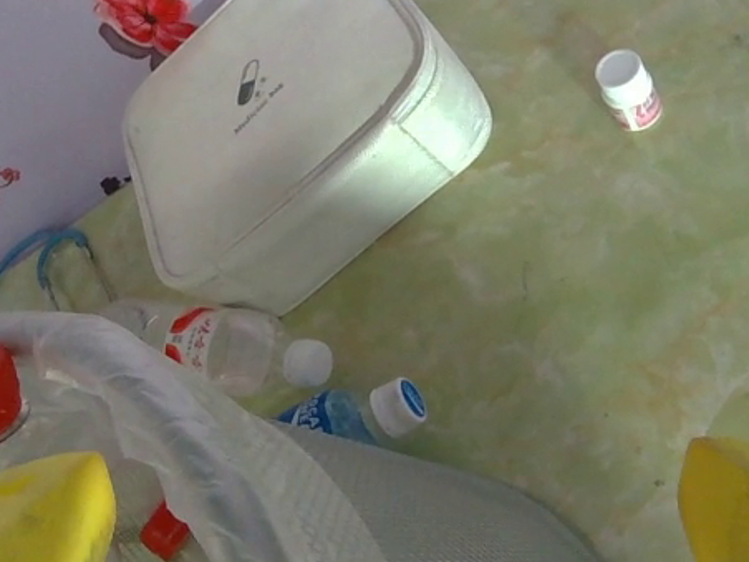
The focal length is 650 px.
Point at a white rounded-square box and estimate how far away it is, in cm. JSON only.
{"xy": [297, 125], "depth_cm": 43.5}
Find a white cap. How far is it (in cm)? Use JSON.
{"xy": [309, 363], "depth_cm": 42.5}
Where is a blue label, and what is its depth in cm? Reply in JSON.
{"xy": [318, 411], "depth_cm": 38.2}
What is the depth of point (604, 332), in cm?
36.7
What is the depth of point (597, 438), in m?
0.35
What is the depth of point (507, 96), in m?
0.46
